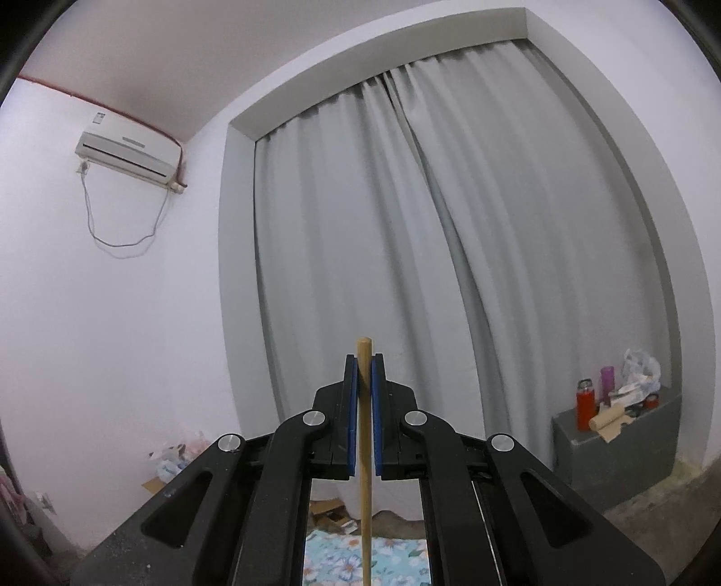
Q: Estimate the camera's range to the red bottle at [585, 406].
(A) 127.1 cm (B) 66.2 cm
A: (B) 66.2 cm
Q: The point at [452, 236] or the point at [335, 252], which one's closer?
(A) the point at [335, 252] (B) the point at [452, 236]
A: (B) the point at [452, 236]
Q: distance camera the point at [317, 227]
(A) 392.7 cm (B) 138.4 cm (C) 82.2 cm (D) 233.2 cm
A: (B) 138.4 cm
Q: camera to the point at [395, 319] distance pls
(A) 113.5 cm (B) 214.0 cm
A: (A) 113.5 cm
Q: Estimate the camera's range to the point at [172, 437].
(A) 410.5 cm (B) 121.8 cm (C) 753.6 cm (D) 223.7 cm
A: (B) 121.8 cm
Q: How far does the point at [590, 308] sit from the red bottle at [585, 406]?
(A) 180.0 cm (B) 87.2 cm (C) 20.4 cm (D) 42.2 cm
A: (D) 42.2 cm
